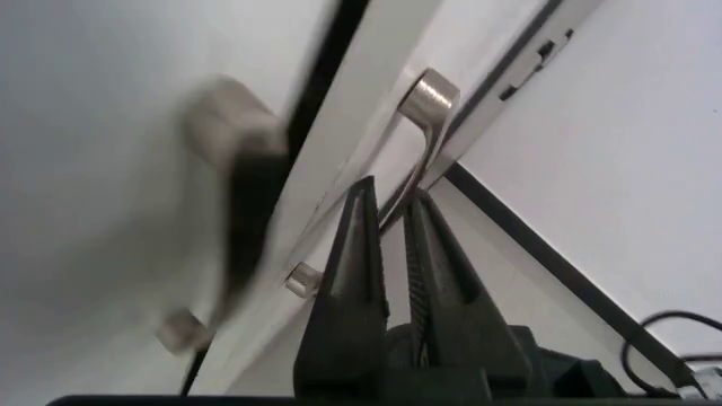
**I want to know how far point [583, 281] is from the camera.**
89 cm

